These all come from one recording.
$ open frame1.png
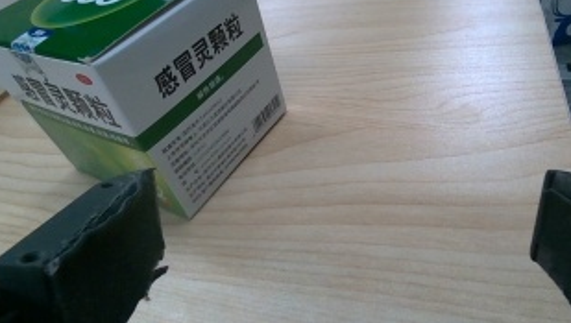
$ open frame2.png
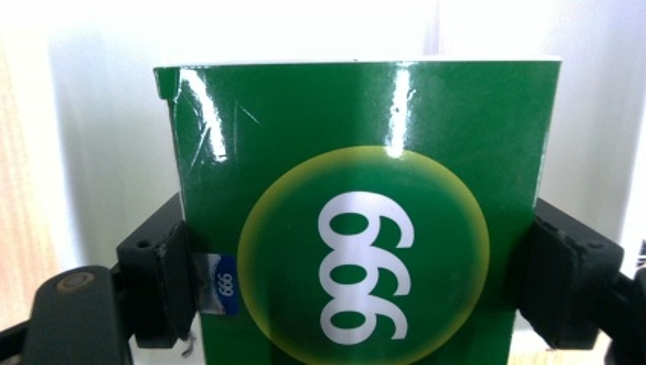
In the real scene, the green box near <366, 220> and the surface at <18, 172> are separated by 0.236 m, point to point.
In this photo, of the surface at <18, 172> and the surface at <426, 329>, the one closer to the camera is the surface at <426, 329>.
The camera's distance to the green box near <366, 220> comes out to 0.072 m.
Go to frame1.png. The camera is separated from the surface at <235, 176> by 0.179 m.
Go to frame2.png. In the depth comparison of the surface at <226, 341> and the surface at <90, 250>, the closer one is the surface at <226, 341>.
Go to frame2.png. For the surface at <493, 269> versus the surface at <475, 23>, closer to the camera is the surface at <493, 269>.
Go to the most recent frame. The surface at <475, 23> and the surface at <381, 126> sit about 0.189 m from each other.
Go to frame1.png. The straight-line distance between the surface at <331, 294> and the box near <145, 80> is 0.092 m.
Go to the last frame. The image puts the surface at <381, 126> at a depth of 0.067 m.
